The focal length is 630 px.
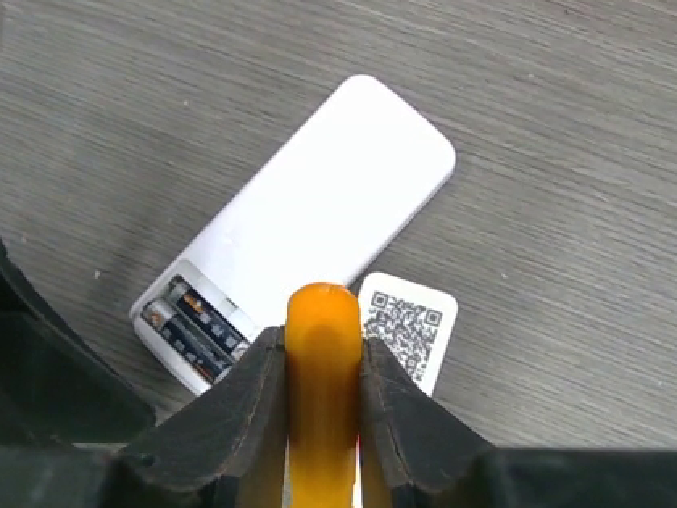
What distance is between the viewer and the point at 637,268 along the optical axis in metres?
0.241

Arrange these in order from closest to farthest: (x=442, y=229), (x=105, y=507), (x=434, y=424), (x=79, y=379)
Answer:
(x=105, y=507) < (x=434, y=424) < (x=79, y=379) < (x=442, y=229)

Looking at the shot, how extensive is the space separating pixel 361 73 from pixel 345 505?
173 millimetres

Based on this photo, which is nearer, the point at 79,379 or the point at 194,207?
the point at 79,379

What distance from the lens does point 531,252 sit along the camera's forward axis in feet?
0.799

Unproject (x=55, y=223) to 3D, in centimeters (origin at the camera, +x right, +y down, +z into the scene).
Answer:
(-11.4, -1.2, 25.4)

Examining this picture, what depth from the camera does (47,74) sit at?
0.865 ft

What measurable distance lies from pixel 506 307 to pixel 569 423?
0.049 m

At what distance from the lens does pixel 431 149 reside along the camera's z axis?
0.771 ft

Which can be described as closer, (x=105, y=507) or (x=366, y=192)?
(x=105, y=507)

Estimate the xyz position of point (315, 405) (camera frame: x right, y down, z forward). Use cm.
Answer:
(-0.5, 3.1, 12.9)

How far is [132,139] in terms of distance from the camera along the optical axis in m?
0.258

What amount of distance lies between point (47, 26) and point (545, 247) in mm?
225

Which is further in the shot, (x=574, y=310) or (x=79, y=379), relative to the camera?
(x=574, y=310)

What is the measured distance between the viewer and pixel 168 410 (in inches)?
9.47

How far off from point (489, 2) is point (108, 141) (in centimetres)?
16.5

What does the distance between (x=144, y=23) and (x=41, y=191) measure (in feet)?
0.268

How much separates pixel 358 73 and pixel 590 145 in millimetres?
96

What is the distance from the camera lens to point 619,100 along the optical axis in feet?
0.824

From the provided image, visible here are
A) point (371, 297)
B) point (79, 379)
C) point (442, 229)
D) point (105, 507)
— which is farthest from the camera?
point (442, 229)

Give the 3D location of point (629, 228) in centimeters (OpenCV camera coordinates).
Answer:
(11.2, -1.0, 24.3)

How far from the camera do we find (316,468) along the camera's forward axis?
0.455 feet

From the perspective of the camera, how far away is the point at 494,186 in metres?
0.248
